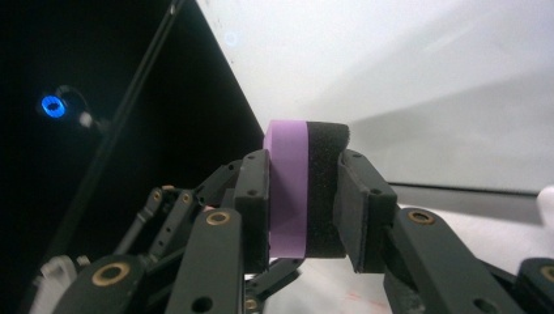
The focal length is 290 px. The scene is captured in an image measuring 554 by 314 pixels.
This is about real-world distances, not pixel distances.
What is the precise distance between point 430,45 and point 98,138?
1150 millimetres

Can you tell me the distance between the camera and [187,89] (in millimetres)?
1078

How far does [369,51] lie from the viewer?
156 mm

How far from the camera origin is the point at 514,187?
0.413ft

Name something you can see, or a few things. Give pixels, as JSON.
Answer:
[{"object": "eraser", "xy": [288, 190]}]

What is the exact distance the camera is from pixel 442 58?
4.90 inches

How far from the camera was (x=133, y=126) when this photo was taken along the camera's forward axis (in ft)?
3.329

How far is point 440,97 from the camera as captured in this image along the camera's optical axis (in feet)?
0.440

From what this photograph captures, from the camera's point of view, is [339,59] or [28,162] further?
[28,162]

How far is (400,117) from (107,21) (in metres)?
1.276

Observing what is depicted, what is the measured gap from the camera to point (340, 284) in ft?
0.796

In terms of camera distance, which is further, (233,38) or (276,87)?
(233,38)

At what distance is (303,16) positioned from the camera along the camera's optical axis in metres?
0.187

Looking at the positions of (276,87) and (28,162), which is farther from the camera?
(28,162)

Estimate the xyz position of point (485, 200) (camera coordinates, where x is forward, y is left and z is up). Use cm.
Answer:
(16.4, -12.2, -2.6)

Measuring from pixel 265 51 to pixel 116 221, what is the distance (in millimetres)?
972

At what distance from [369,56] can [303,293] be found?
0.755 ft

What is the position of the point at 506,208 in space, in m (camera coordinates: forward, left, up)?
(0.153, -0.125, -0.028)
